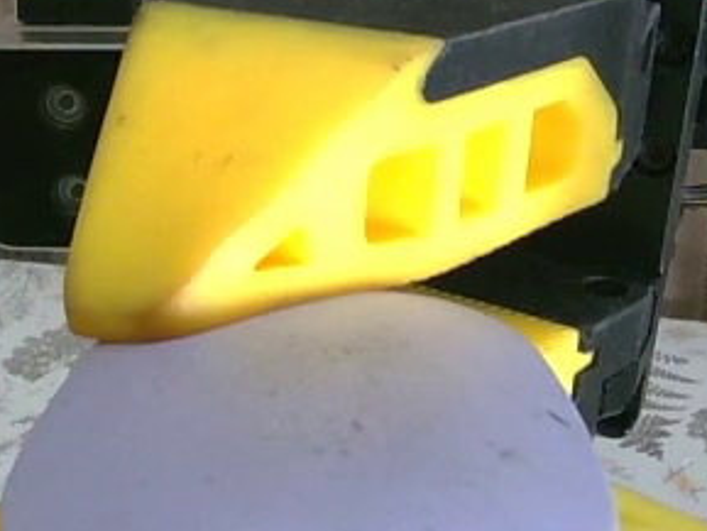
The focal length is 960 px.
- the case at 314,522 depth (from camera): 6.0cm
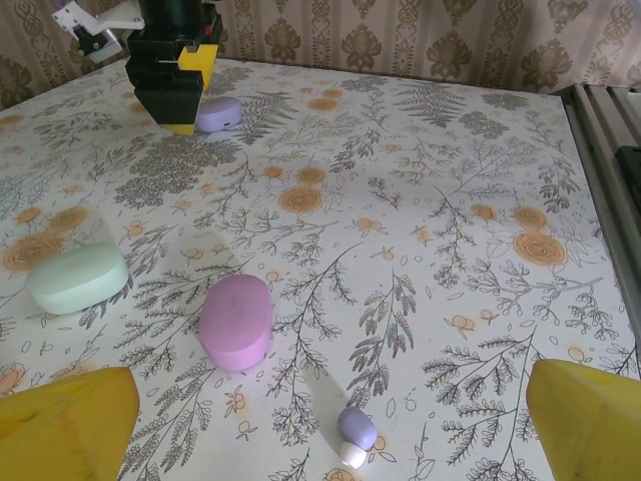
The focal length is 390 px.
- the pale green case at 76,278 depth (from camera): 25.0cm
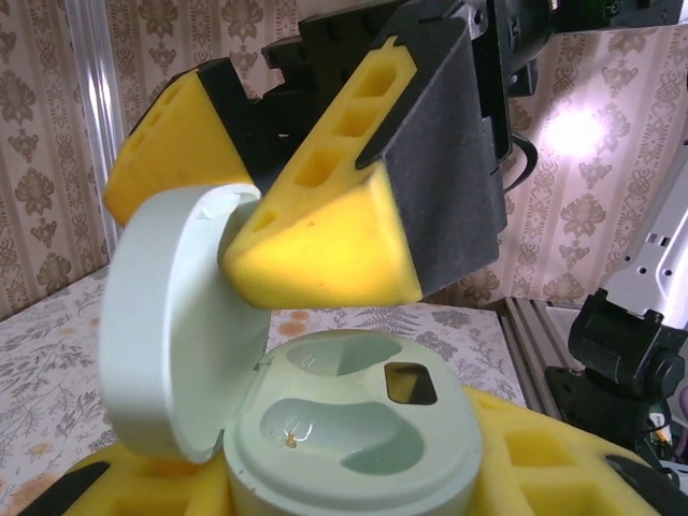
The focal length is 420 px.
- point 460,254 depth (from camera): 9.8cm
